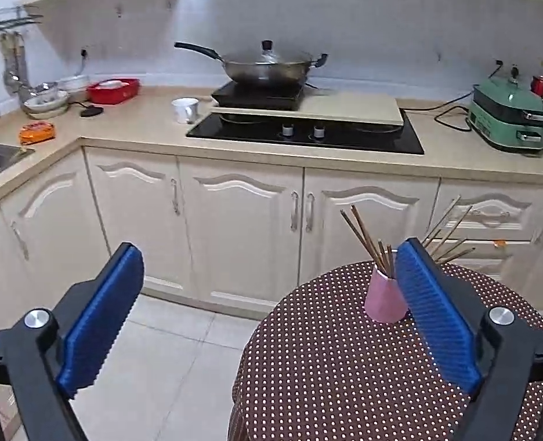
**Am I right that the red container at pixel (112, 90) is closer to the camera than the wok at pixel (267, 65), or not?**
no

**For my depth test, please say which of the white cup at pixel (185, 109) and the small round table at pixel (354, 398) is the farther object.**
the white cup

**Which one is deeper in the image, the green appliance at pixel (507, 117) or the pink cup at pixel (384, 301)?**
the green appliance

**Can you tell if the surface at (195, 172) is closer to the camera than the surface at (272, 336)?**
no

